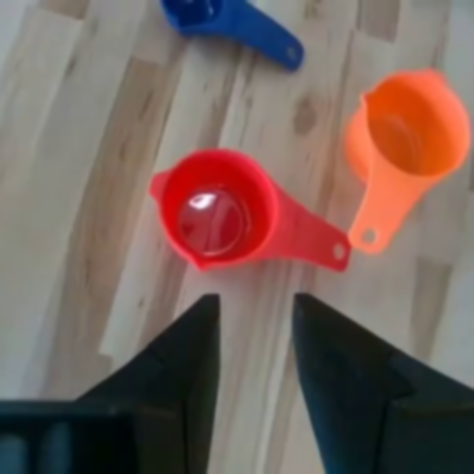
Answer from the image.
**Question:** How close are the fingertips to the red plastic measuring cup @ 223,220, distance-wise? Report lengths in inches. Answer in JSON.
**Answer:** {"value_in": 7.5}

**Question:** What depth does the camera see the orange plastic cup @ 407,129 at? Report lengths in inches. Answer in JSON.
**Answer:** {"value_in": 14.1}

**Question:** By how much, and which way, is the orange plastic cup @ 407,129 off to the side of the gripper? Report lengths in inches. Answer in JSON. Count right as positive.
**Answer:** {"right_in": 5.7}

